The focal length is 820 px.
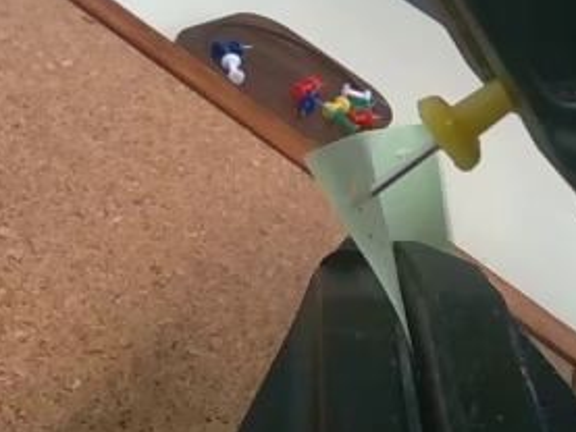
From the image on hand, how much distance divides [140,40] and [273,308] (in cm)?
13.2

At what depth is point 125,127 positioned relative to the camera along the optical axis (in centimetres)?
25.7

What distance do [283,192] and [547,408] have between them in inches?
8.28

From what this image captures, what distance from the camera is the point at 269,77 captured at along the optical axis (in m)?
0.34

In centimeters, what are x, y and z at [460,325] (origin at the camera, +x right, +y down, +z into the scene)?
(1.5, 1.0, 7.1)

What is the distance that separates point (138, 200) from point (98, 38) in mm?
92

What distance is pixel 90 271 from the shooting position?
0.653 feet

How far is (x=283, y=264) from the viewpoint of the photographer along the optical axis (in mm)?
239

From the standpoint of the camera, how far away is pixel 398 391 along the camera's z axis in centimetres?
6.5

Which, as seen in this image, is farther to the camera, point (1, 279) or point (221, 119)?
point (221, 119)

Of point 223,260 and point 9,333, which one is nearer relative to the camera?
point 9,333

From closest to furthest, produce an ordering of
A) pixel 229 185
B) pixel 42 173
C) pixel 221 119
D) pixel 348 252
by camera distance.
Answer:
pixel 348 252 < pixel 42 173 < pixel 229 185 < pixel 221 119

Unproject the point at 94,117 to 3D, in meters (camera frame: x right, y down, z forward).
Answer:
(-0.059, -0.030, 0.252)

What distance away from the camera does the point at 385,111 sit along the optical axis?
37.3 centimetres

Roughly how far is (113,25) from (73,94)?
5.8cm

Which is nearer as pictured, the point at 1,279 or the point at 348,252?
the point at 348,252

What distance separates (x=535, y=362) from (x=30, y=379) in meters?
0.12

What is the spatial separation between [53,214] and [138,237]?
23 millimetres

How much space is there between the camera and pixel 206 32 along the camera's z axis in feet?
1.15

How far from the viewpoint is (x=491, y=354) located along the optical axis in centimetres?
6.8

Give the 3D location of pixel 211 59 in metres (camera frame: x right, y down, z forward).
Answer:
(-0.031, -0.064, 0.333)

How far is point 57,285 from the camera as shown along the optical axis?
190mm

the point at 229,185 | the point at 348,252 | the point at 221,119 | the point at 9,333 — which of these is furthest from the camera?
the point at 221,119
